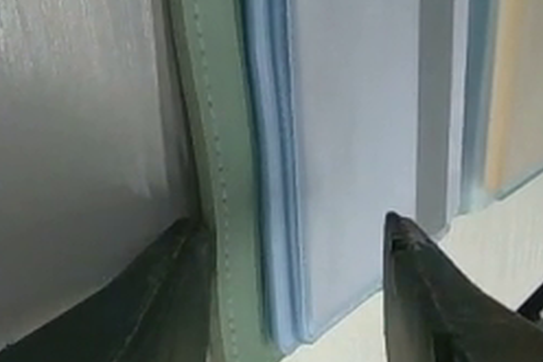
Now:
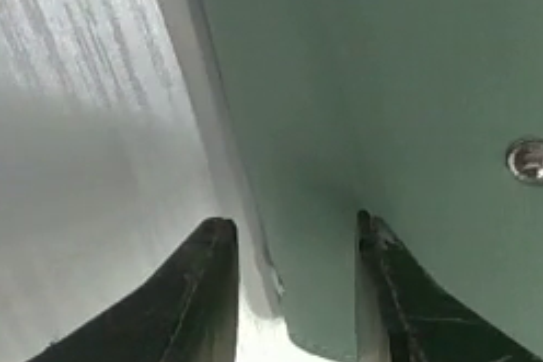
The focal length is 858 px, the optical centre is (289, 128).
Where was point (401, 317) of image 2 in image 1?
on the gripper
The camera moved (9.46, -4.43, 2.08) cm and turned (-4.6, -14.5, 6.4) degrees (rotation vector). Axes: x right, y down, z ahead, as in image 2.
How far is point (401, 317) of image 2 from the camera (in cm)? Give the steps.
Same point in image 1: it moves with the camera, so can't triangulate
Depth ~ 9.6 cm
